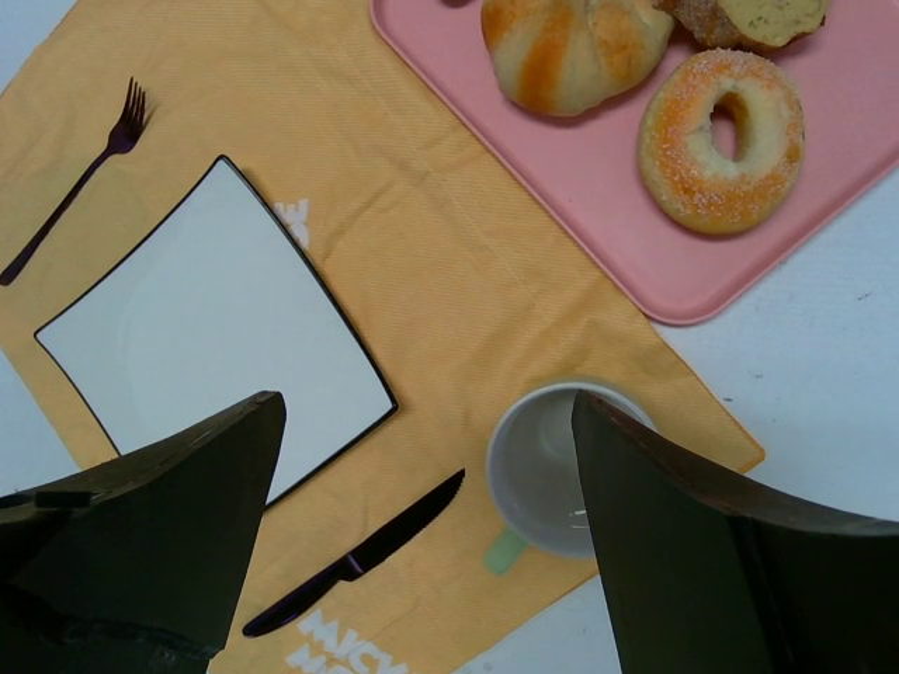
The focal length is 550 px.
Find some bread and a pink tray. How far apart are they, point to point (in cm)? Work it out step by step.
Bread: pixel (566, 55), depth ≈ 29.5 cm
Pink tray: pixel (681, 277), depth ≈ 32.8 cm
Offset in the image plane ≈ 13.8 cm
Depth offset = 32.8 − 29.5 = 3.3 cm
Total distance = √(offset in the image plane² + depth offset²) = √(13.8² + 3.3²) = 14.2 cm
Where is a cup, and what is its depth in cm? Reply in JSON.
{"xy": [531, 459], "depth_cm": 32.6}
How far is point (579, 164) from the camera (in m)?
0.34
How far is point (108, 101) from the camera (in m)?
0.42
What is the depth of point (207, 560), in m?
0.10
